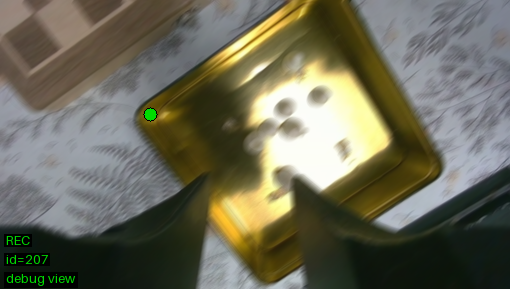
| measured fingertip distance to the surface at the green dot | 0.107 m |
